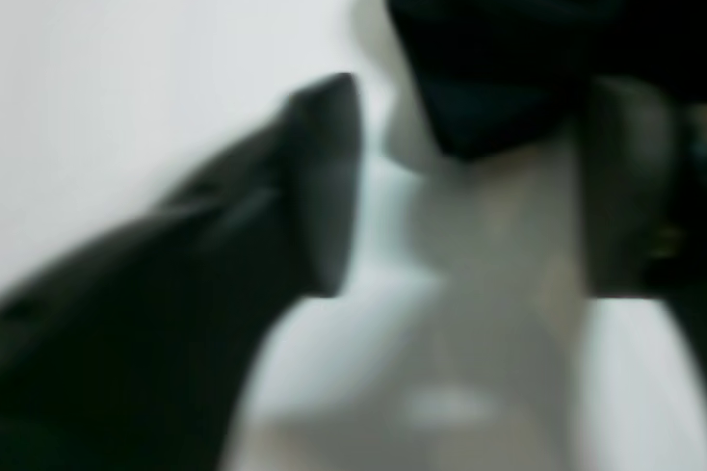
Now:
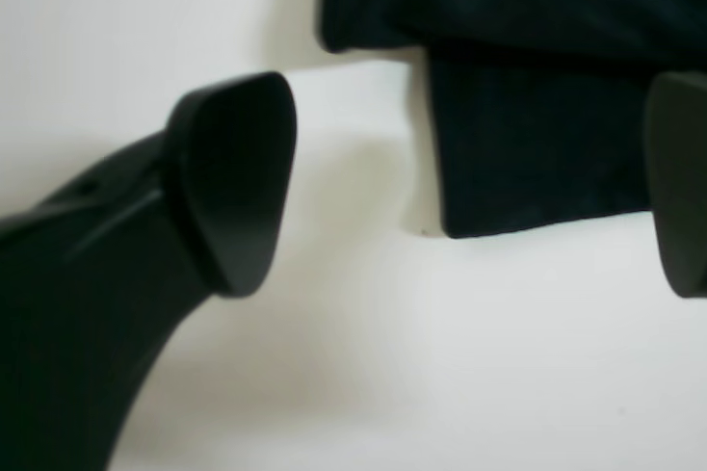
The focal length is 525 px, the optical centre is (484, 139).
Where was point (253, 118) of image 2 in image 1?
on the gripper
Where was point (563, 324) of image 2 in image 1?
out of view
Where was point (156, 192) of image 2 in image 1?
on the gripper
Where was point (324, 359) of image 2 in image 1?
out of view
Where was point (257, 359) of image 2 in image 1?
out of view
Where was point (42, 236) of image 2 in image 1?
on the gripper
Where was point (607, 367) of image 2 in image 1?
out of view
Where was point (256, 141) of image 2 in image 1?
on the gripper
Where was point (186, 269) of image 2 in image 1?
on the gripper
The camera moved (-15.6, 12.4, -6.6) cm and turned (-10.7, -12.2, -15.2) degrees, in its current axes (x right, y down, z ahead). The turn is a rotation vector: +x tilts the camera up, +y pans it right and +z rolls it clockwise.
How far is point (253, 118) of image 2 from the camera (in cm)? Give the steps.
Match in image 1: it moves with the camera, so can't triangulate
Depth ~ 9.1 cm
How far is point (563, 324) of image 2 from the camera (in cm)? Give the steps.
Match in image 1: out of view, so can't triangulate
Depth ~ 17.5 cm
